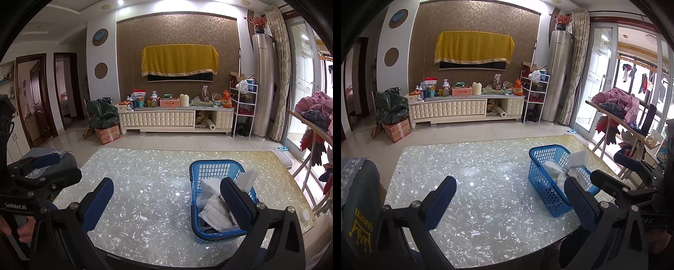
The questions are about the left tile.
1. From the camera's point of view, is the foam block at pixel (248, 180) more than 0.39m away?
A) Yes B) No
B
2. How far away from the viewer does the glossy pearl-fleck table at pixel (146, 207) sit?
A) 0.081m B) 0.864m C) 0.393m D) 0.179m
C
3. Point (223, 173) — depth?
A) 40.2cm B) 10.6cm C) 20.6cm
A
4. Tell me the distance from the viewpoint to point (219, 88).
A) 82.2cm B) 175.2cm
B
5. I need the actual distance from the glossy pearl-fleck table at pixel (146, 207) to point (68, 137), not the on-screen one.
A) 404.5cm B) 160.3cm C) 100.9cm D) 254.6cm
D
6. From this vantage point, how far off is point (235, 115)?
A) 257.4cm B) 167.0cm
B
